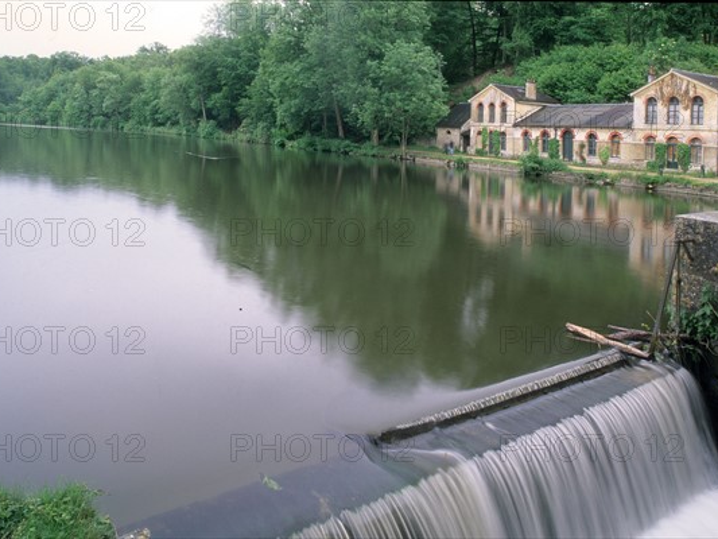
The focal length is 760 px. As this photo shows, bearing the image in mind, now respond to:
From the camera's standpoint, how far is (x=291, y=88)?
190 feet

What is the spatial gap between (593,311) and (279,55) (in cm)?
5112

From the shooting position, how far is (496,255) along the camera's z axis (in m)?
19.0

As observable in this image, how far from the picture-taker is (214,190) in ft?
101

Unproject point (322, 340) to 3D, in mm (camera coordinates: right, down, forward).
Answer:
(-599, 1166, 12487)

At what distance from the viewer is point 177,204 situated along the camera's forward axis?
87.1 ft

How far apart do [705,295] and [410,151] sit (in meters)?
42.0

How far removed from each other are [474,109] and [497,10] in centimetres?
1956

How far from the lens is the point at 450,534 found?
7234 mm

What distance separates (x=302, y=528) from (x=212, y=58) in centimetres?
7440

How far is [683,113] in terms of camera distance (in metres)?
36.4

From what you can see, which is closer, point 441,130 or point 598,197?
point 598,197

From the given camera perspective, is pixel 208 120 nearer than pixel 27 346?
No

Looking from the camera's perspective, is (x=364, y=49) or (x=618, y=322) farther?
(x=364, y=49)

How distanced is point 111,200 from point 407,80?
26.6m

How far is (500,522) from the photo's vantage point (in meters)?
7.59

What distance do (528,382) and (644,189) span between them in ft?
84.0

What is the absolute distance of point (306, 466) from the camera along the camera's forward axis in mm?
8042

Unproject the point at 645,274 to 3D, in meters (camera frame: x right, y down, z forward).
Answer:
(6.47, 0.11, 17.05)

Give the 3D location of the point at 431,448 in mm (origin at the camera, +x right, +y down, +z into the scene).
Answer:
(782, 1918, 8137)

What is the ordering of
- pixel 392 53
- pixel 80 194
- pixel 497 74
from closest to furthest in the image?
1. pixel 80 194
2. pixel 392 53
3. pixel 497 74

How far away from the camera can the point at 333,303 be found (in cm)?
1450

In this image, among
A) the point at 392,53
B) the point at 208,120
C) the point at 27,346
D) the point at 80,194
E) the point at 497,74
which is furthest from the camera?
the point at 208,120
